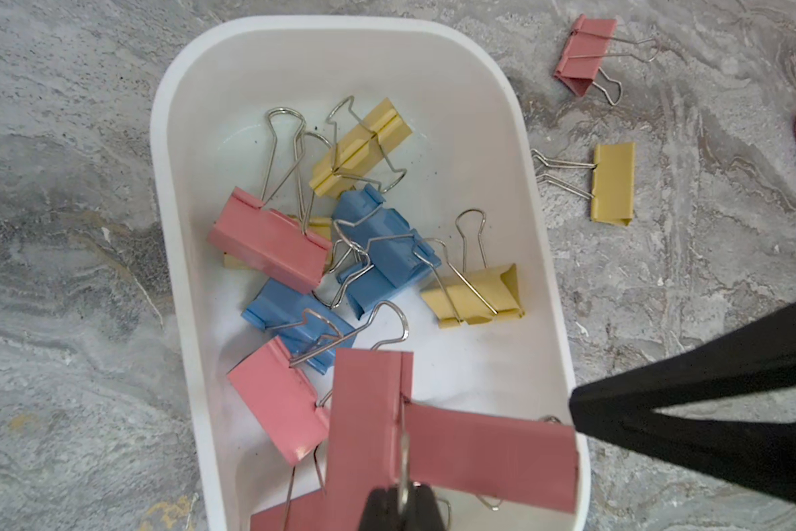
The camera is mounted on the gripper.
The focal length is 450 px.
Moving the blue clip at 400,271 only sideways to close the gap with the pink clip at 256,232, does it go right or left?
=> left
To centre the pink clip at 256,232, which direction would be productive to pan, left or right?
=> left
